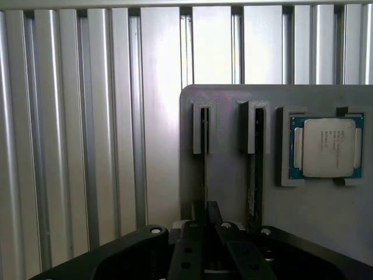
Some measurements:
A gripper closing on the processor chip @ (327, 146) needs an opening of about 1.5 in.
